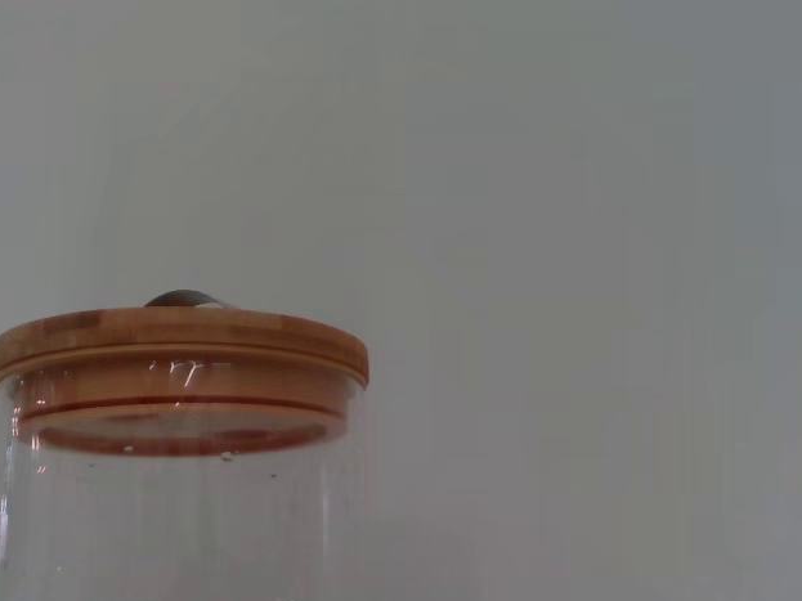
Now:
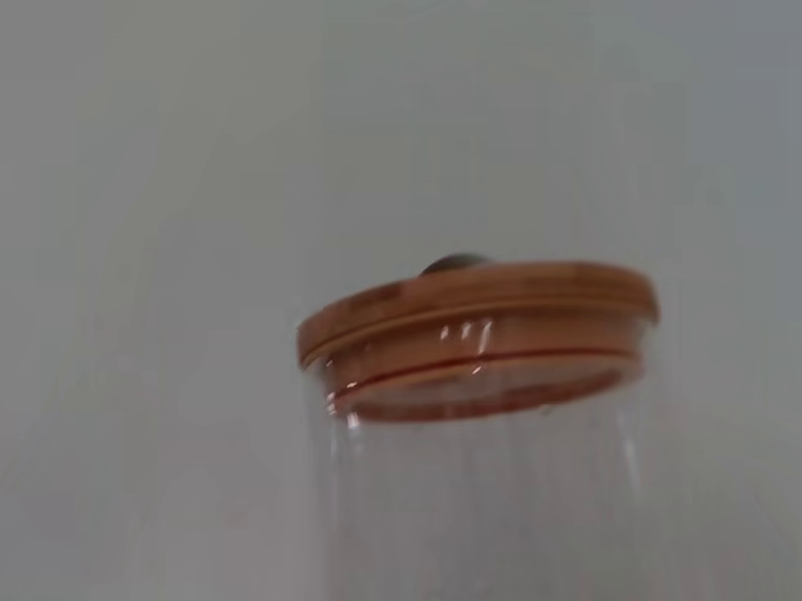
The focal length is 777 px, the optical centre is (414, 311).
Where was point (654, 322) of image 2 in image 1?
[364, 385]
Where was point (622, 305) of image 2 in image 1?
[333, 365]
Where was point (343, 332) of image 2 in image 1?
[37, 353]
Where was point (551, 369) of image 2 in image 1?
[256, 418]
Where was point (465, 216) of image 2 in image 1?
[227, 252]
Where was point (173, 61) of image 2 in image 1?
out of view
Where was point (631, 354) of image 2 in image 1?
[337, 413]
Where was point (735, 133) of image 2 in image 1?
[481, 221]
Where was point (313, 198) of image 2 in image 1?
[70, 205]
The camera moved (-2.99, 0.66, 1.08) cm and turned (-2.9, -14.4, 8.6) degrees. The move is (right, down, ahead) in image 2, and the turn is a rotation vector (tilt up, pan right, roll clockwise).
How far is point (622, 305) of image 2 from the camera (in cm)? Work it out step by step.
Same point in image 1: (333, 365)
Lens distortion: small
Corrected for the turn = (333, 365) rotated by (2.9, 14.4, -8.6) degrees = (535, 323)
Disparity in x = 535 - 622 = -87 px
Pixels from centre = 535 - 414 = 121 px
Depth = (focal length · move right - pixels from centre · move ahead) / disparity = (777 · (-2.99) - 121 · 1.08) / (-87) = (-2323.23 - 130.68) / (-87) = -2453.91 / (-87) = 28.2 cm
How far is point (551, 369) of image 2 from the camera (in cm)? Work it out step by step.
Same point in image 1: (256, 418)
Lens distortion: small
Corrected for the turn = (256, 418) rotated by (2.9, 14.4, -8.6) degrees = (467, 384)
Disparity in x = 467 - 551 = -84 px
Pixels from centre = 467 - 414 = 53 px
Depth = (focal length · move right - pixels from centre · move ahead) / disparity = (777 · (-2.99) - 53 · 1.08) / (-84) = (-2323.23 - 57.24) / (-84) = -2380.47 / (-84) = 28.3 cm
